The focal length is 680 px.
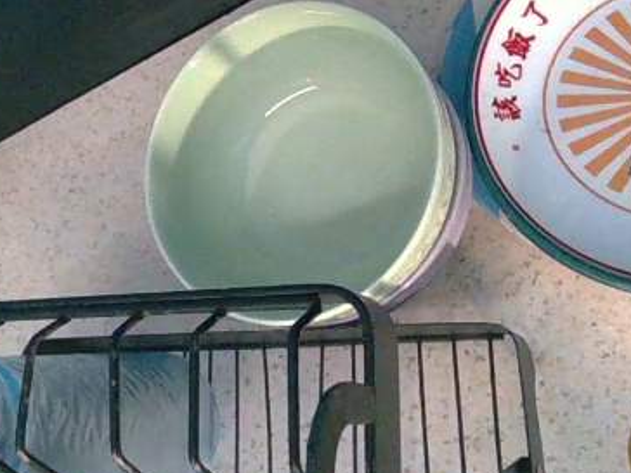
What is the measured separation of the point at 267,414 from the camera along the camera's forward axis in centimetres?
40.4

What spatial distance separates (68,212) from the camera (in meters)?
0.498

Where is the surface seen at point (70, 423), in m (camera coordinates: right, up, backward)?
(-0.103, -0.078, -0.289)

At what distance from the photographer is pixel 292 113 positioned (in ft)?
1.271

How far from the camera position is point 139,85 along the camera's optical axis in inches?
19.48

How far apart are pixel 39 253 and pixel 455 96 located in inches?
12.79

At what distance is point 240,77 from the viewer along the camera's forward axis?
1.189 feet

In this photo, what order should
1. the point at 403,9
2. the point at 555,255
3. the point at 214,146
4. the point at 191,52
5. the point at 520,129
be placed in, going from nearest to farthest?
the point at 555,255 < the point at 520,129 < the point at 214,146 < the point at 403,9 < the point at 191,52

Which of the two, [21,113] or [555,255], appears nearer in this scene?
[555,255]

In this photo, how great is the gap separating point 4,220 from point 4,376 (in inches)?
10.96

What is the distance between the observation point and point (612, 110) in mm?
339

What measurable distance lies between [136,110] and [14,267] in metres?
0.152

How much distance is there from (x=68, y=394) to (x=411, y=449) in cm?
17.9

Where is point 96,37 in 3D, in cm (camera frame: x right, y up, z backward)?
(-15.5, 14.1, -46.1)

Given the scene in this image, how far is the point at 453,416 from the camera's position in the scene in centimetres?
36.4

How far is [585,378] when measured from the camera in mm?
343

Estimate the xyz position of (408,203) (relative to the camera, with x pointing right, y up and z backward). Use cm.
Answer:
(5.1, 1.9, -37.9)

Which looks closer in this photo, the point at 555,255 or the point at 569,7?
the point at 555,255

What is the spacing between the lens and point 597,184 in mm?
335

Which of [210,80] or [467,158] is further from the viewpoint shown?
[210,80]

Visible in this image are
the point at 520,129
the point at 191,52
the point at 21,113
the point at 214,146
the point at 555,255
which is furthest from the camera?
the point at 21,113

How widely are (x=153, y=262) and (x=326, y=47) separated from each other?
0.199 meters

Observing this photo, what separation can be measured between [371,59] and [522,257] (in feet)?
0.429
